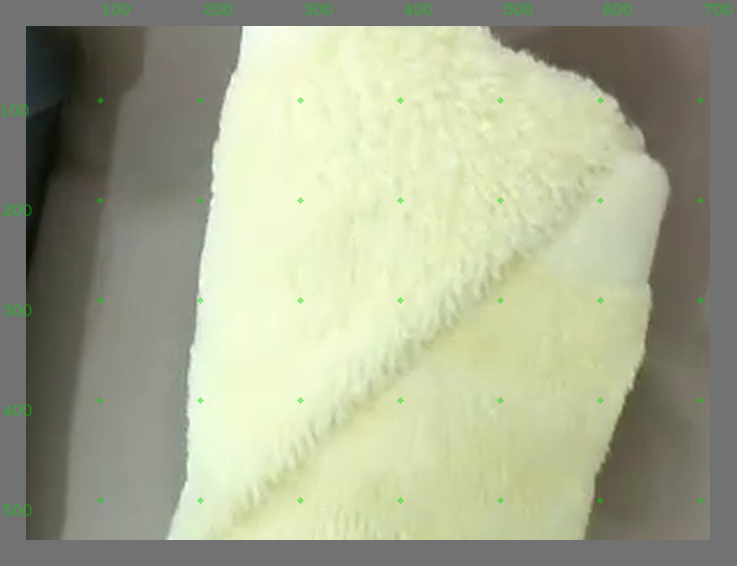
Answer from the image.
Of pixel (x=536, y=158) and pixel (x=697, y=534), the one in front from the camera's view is pixel (x=536, y=158).
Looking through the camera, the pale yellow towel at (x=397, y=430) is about 11.9 cm away.
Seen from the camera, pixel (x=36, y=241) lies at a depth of 24.3 cm.
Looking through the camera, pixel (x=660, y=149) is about 16.4 cm away.
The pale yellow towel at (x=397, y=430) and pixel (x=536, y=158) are 4.3 cm apart.
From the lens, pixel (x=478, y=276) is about 11.4 cm away.
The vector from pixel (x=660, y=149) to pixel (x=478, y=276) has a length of 7.2 cm.
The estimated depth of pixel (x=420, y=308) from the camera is 11.5 cm.
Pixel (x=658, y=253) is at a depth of 16.6 cm.
